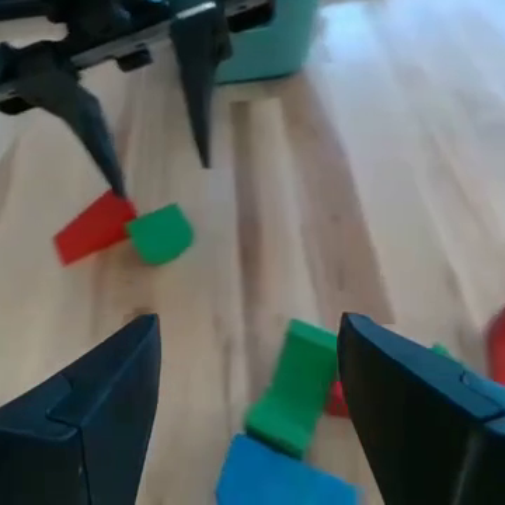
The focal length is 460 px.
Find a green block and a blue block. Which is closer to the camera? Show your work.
Green block: pixel (160, 230), depth ≈ 30.2 cm
Blue block: pixel (265, 479), depth ≈ 20.9 cm
Comparison: 20.9 < 30.2
Closer: blue block
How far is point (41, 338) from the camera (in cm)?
28.5
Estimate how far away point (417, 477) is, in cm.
7.2
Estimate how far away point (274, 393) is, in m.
0.239
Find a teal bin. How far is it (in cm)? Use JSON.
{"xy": [272, 46], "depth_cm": 39.4}
